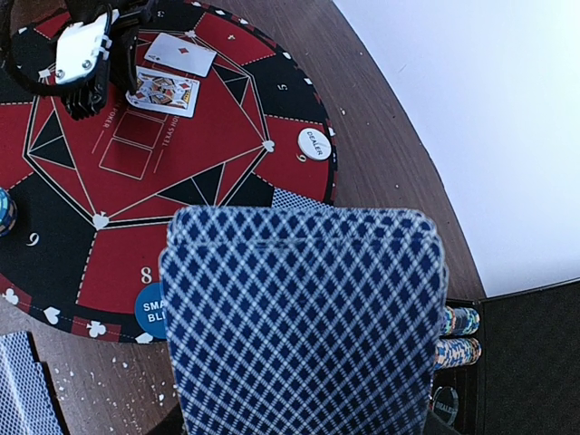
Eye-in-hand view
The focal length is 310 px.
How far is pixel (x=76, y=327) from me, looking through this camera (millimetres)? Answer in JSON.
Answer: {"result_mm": 194}
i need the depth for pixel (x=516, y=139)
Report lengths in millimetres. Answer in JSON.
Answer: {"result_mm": 397}
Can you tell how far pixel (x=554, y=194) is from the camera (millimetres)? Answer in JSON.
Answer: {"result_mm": 358}
